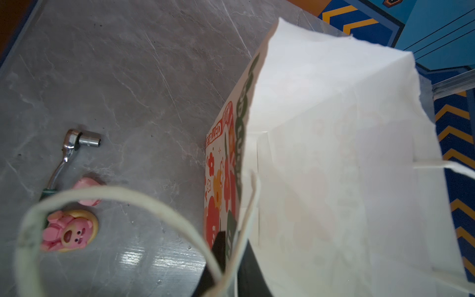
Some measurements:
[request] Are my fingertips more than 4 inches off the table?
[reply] yep
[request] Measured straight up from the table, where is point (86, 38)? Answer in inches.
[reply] 0.0 inches
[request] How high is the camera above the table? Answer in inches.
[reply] 13.2 inches
